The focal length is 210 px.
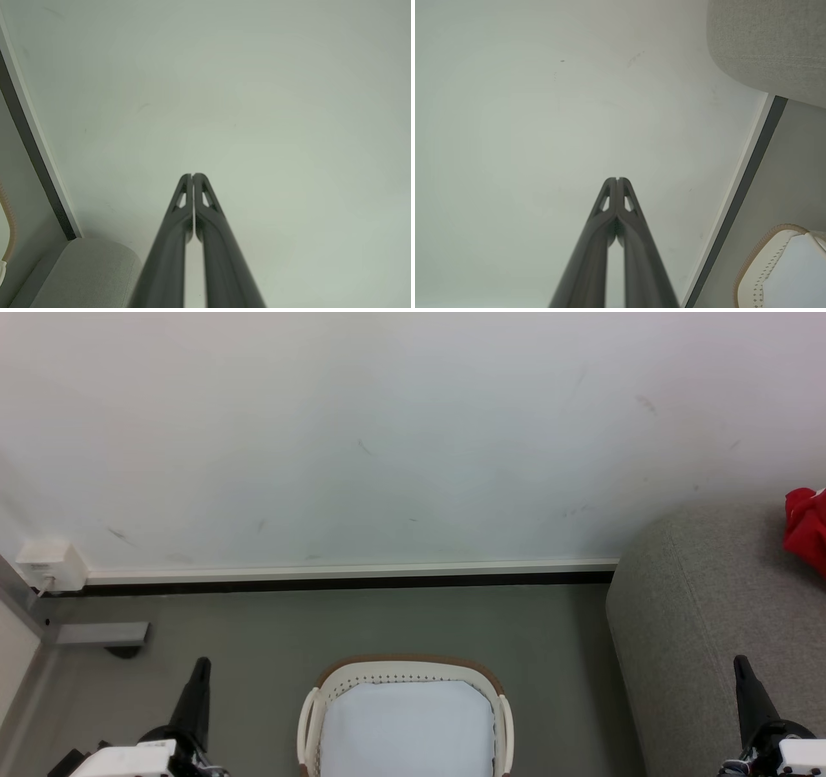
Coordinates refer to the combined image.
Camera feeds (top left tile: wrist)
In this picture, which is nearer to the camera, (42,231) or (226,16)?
(226,16)

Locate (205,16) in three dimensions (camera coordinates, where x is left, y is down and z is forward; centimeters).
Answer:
(0.0, -29.4, 45.3)

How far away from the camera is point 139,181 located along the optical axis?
2.160 ft

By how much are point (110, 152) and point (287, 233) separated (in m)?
0.693

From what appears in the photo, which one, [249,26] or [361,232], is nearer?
[249,26]

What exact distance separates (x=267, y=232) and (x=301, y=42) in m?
0.631

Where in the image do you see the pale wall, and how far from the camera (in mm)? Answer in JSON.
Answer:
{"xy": [257, 107], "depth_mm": 558}

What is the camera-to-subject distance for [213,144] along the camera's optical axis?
605mm

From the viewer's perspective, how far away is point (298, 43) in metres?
0.488

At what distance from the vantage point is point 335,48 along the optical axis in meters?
0.497

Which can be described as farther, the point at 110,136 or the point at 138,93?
the point at 110,136

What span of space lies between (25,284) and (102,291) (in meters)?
0.243

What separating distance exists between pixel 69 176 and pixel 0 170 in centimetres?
18.2

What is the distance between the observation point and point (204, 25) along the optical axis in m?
0.460

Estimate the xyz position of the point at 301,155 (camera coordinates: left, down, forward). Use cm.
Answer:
(-28.0, 0.6, 63.5)

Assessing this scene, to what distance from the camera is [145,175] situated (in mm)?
647

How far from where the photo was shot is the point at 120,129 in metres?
0.569

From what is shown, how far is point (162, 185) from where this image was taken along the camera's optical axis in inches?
26.32
